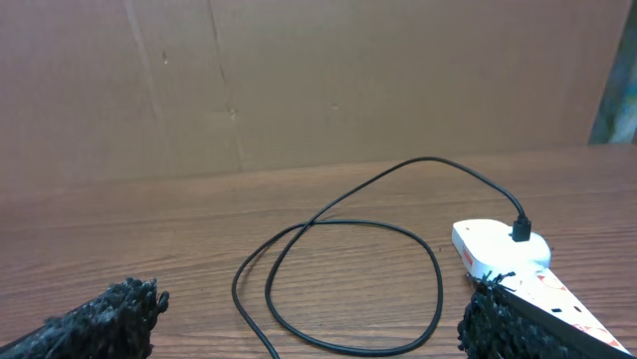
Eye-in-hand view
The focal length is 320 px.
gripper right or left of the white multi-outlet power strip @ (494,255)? left
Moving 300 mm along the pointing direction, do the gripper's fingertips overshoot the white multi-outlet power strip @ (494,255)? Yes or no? yes
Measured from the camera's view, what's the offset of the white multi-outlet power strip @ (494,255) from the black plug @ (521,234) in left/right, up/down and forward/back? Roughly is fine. left by 26 mm; down by 18 mm; back by 3 mm
